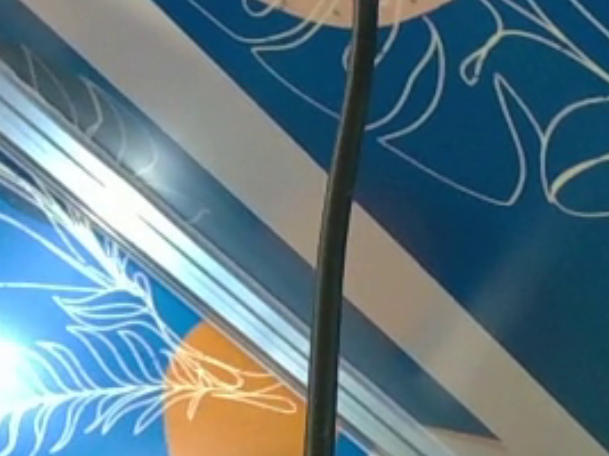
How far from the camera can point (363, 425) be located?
710mm

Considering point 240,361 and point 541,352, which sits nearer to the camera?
point 541,352

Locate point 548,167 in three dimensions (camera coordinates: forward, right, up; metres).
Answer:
(0.334, 0.091, 0.022)

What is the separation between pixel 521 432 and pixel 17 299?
35.3 cm

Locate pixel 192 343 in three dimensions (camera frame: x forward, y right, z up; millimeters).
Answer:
(673, -84, -87)

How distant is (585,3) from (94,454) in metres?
0.494

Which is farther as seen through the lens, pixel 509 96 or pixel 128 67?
pixel 128 67

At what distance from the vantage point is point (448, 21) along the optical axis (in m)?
0.302

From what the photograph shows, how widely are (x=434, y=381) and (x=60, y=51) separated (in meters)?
0.322

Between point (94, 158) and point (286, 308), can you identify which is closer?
point (94, 158)

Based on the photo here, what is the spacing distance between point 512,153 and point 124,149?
0.318 meters

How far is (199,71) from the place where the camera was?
0.441m

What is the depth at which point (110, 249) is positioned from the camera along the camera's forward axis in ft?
2.129

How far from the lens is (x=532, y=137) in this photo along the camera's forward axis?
32.5 centimetres

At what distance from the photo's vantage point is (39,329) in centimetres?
62.2

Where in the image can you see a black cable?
(331, 302)

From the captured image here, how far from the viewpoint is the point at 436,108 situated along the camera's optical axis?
13.63 inches

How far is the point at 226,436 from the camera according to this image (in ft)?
2.233
